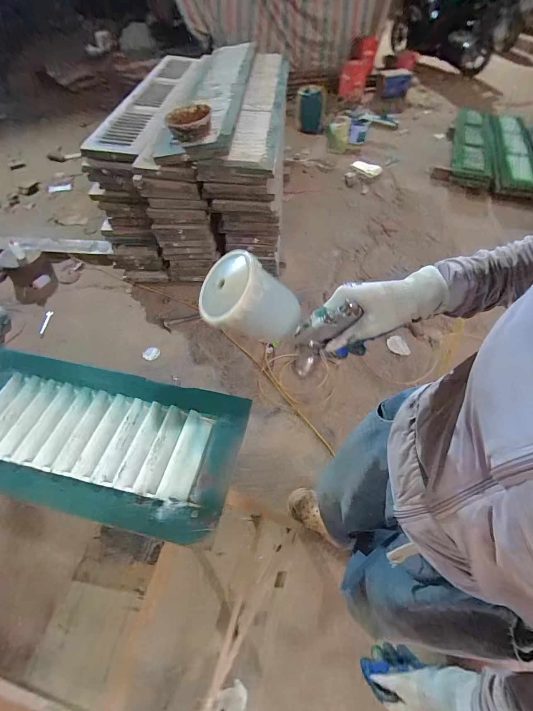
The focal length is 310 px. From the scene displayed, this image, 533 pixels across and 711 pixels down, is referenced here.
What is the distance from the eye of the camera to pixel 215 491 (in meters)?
0.57

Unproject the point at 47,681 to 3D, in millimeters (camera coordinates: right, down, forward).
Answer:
(-310, 461, 441)

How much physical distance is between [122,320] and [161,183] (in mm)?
813

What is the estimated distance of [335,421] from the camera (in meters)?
1.42

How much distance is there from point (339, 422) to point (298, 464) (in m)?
0.27

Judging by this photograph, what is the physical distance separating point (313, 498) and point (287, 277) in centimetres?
134.5

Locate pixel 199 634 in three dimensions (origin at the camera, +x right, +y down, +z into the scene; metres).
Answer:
(-0.214, 0.896, 1.000)

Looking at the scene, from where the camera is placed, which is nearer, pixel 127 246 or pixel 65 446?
pixel 65 446

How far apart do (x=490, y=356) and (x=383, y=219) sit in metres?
2.37

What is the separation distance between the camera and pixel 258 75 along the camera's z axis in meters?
1.84

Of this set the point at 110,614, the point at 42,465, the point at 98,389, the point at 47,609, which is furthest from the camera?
the point at 47,609

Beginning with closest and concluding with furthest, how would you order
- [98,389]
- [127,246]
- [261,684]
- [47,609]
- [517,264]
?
[517,264]
[98,389]
[261,684]
[47,609]
[127,246]

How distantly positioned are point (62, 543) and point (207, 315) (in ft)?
4.15

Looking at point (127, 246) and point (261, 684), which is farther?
point (127, 246)

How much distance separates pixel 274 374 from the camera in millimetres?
1613

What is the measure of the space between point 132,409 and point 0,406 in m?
0.28

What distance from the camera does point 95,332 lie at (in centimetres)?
182.0

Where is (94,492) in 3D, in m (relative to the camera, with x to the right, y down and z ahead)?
(-0.307, 0.244, 0.556)

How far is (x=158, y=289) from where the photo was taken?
1.95m

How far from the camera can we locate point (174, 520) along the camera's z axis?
53.0 cm

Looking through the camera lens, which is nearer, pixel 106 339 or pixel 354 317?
pixel 354 317

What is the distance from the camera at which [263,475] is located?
1261mm

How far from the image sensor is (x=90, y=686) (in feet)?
1.45
